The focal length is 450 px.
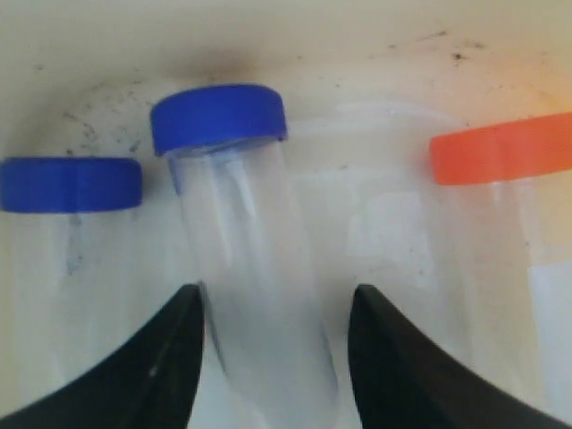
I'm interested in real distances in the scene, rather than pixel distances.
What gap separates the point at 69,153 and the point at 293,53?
0.221ft

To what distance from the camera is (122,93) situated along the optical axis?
123mm

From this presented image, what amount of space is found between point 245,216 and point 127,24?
0.052 meters

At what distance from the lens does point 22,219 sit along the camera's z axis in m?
0.126

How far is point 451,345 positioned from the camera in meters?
0.132

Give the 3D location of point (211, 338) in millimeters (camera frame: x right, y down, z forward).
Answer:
(-21, 34, 127)

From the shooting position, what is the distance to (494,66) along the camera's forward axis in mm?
116

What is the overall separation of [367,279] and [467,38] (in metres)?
0.068

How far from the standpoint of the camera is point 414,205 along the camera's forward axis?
0.130 meters

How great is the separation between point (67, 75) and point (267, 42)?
4.8 cm

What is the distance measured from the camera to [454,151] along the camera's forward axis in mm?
111

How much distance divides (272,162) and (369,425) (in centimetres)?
6.7

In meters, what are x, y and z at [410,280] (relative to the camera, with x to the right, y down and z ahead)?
(0.035, 0.019, 0.131)

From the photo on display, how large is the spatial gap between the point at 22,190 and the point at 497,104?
0.400 feet

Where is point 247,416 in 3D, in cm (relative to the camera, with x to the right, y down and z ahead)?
(-1.0, 5.4, 12.5)

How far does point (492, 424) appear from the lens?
0.065m

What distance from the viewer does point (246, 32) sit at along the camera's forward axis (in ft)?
0.331

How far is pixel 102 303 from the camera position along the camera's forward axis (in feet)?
0.448
